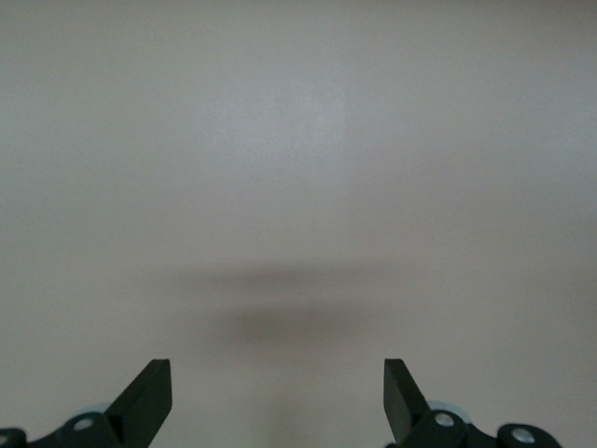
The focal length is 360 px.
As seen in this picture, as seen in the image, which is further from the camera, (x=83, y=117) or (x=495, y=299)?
(x=495, y=299)

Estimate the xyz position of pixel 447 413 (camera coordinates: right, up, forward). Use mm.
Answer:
(43, -55, 107)

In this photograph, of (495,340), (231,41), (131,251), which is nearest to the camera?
(231,41)

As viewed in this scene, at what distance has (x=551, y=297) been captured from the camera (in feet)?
2.002

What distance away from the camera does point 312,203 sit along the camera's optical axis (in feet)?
1.891

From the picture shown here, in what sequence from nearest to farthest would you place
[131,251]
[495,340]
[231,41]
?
1. [231,41]
2. [131,251]
3. [495,340]

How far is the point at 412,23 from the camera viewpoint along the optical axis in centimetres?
54.6

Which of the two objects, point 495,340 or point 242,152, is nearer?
point 242,152

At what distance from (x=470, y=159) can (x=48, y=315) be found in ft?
2.394

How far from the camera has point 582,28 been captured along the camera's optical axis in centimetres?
55.5

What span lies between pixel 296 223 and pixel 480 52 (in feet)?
1.280

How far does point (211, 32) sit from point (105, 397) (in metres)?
0.617

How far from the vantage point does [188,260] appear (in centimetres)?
58.3

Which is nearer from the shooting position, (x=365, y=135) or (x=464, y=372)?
(x=365, y=135)

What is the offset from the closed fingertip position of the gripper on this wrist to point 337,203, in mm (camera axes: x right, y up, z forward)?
(67, 102, 413)

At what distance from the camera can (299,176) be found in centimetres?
57.1

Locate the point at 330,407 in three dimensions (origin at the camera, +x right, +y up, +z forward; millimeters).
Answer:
(51, -311, 624)

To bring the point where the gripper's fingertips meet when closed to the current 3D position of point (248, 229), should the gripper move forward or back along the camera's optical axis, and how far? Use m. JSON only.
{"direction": "forward", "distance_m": 0.415}

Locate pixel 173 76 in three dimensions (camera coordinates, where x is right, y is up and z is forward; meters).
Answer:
(-0.193, 0.230, 0.545)

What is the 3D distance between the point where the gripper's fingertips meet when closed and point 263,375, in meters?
0.489

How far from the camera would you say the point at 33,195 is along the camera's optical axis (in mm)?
562

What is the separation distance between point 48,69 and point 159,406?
1.966 ft

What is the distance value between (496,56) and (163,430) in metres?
0.823

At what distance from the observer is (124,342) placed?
1.958 feet

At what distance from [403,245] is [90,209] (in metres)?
0.503

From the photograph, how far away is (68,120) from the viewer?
0.549 meters

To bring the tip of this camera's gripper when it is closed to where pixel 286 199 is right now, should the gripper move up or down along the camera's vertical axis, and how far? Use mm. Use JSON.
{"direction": "up", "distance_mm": 108}
